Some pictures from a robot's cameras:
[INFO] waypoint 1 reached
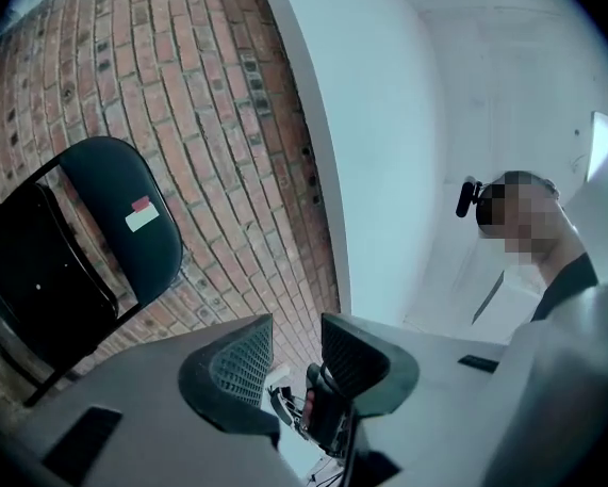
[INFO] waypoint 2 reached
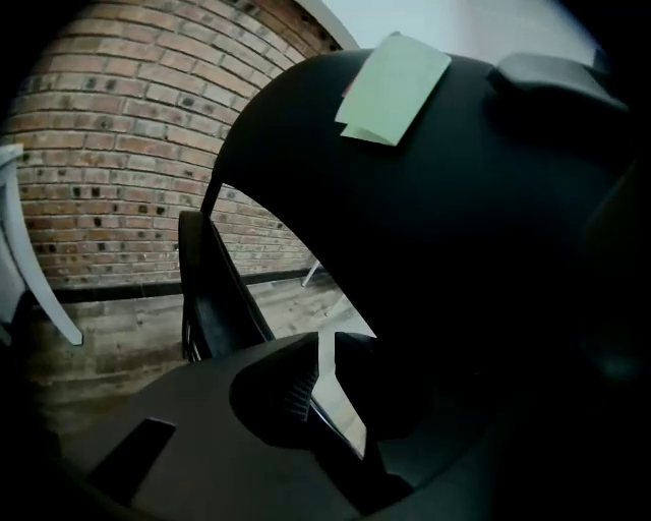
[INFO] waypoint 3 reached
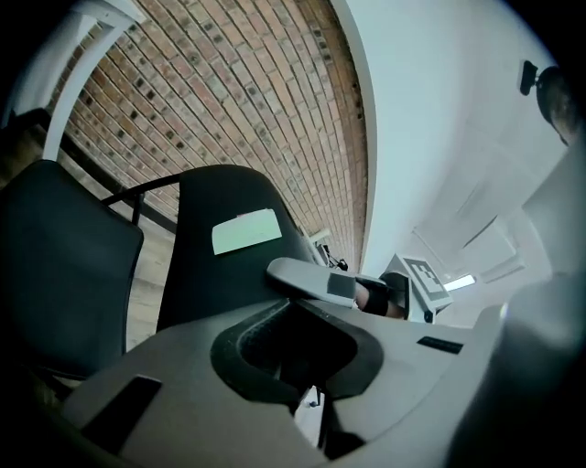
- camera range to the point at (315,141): 69.0cm
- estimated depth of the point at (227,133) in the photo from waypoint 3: 52.0cm
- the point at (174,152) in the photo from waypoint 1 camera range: 29.6cm
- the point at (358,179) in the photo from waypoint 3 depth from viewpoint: 102.1cm
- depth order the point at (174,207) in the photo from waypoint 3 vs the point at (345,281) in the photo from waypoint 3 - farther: the point at (174,207) in the photo from waypoint 3
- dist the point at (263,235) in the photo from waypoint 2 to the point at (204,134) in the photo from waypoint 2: 56.5cm
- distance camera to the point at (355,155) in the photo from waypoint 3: 84.4cm
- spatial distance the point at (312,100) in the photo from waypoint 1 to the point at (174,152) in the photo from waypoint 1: 39.9cm
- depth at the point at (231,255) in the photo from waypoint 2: 77.1cm
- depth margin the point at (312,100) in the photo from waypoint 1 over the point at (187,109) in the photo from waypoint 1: 8.8cm
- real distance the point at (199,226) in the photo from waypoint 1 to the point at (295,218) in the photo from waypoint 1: 32.7cm
